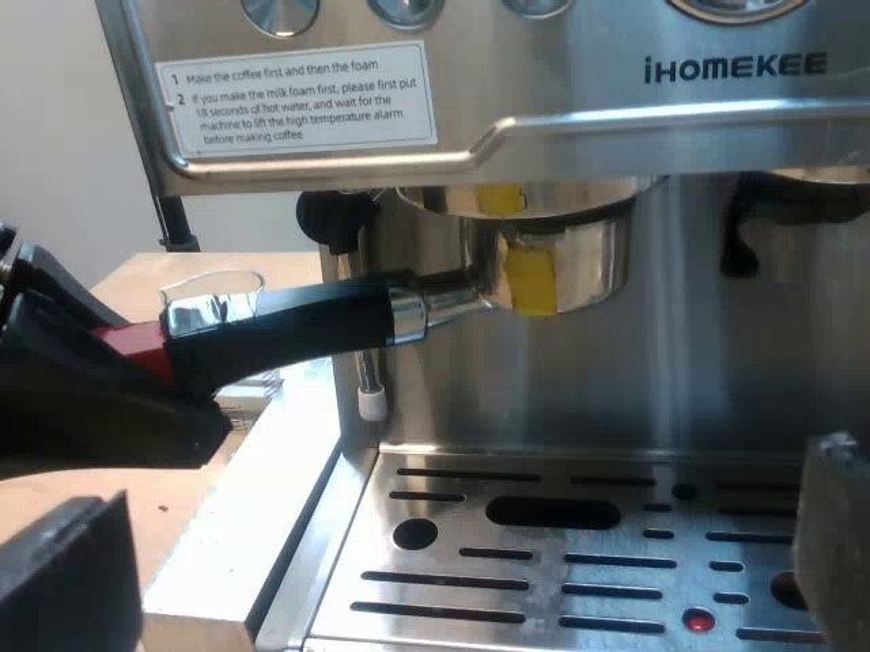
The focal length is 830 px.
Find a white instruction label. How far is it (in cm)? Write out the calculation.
Location: (343, 98)
Opposite edges: (170, 114), (430, 92)
Span in pixels = sqrt((430 - 170)^2 + (114 - 92)^2) = 261 px
True span ≈ 6.9 cm
Depth = focal length * true span / span in pixels = 830 * 6.9 / 261 = 21.9 cm
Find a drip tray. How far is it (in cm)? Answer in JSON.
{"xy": [481, 553], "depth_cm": 33.6}
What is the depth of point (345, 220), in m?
0.337
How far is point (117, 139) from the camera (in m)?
1.279
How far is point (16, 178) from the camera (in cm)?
134.5
